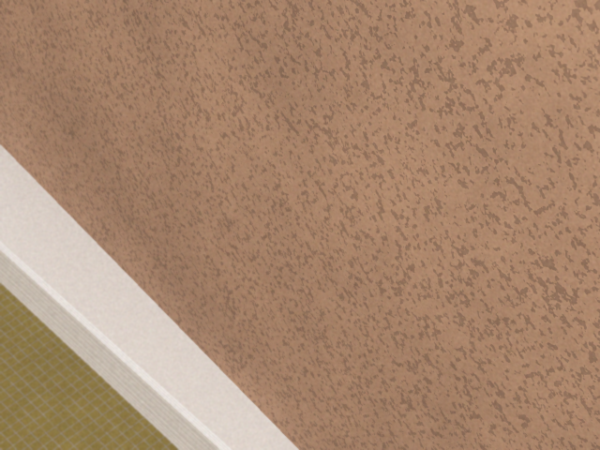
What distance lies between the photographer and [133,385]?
1.354 feet

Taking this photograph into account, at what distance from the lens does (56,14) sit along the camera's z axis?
14.63 inches

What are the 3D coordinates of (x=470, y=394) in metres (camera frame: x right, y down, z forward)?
(0.041, 0.041, 0.271)

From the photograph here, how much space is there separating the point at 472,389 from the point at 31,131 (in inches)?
9.73

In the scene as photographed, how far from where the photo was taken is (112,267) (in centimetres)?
43.9

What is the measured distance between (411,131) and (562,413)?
69 millimetres

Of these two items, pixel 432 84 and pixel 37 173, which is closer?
pixel 432 84

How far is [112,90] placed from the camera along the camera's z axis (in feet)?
1.193

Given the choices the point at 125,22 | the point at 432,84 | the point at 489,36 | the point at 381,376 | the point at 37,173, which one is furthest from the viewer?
the point at 37,173

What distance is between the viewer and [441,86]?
225 millimetres

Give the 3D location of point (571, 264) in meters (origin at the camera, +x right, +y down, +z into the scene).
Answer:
(0.053, 0.008, 0.218)

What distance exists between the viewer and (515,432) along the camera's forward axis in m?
0.263

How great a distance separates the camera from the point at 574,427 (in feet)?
0.796

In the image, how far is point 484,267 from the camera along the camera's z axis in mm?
242

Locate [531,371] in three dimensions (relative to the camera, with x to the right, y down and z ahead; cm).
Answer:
(5.1, 3.2, 24.6)

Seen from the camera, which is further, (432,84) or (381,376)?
(381,376)

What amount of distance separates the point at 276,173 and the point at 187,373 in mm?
126

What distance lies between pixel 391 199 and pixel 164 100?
10.2 centimetres

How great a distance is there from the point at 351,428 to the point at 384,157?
0.112 metres

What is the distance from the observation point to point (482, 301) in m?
0.249

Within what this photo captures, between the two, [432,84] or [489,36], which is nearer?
[489,36]

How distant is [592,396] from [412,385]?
0.069 metres

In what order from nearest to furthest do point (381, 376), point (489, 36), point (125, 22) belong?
point (489, 36) → point (381, 376) → point (125, 22)
